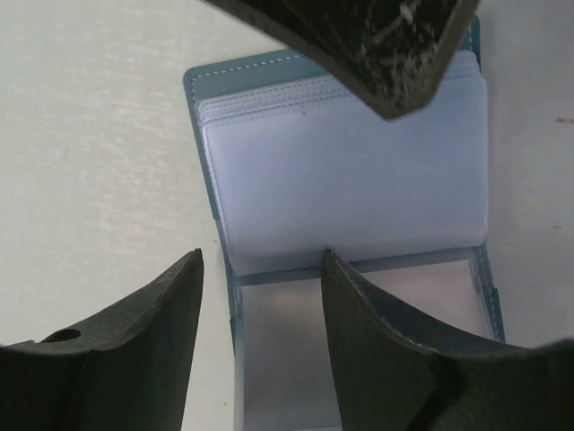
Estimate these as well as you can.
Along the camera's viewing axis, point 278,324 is 0.152 meters out.
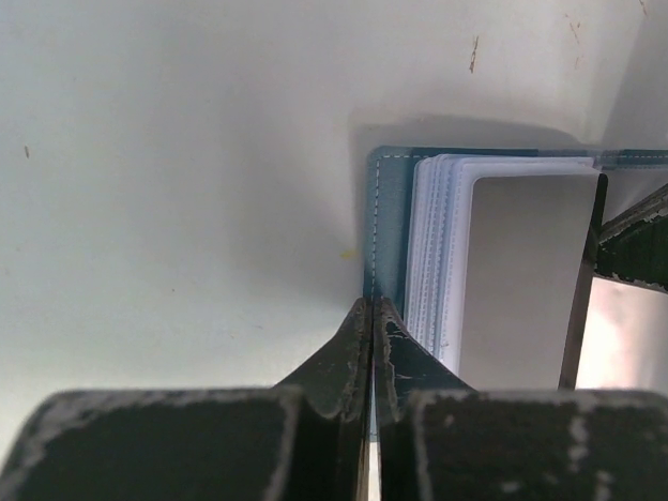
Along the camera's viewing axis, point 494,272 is 0.160 meters out.
